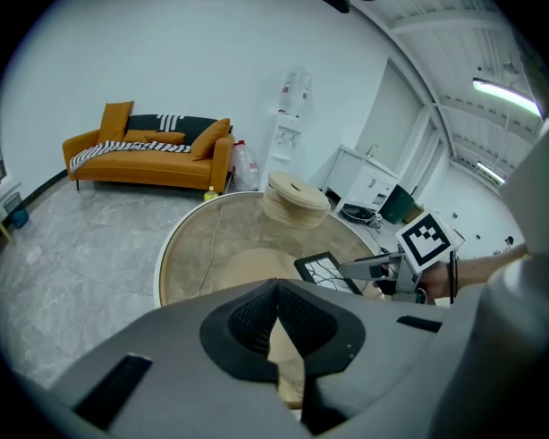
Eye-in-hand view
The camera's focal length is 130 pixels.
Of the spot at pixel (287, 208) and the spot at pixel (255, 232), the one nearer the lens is the spot at pixel (287, 208).
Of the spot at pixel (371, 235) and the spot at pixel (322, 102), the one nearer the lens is the spot at pixel (322, 102).
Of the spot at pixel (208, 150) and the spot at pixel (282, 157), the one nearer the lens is the spot at pixel (208, 150).
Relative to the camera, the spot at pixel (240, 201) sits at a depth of 49.0 cm.
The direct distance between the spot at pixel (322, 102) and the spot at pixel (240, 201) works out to 167.1 cm.
